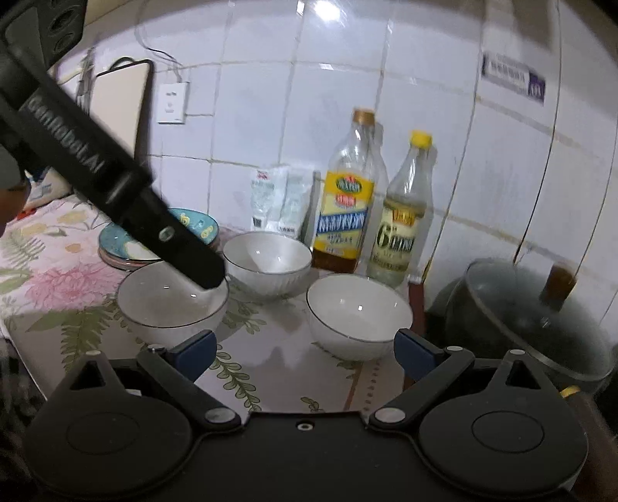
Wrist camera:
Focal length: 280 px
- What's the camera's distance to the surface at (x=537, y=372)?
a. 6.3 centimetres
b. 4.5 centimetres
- a.
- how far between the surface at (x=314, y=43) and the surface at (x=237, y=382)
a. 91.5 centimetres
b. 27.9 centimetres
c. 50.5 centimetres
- c.
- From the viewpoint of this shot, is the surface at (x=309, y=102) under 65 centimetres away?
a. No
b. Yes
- b.
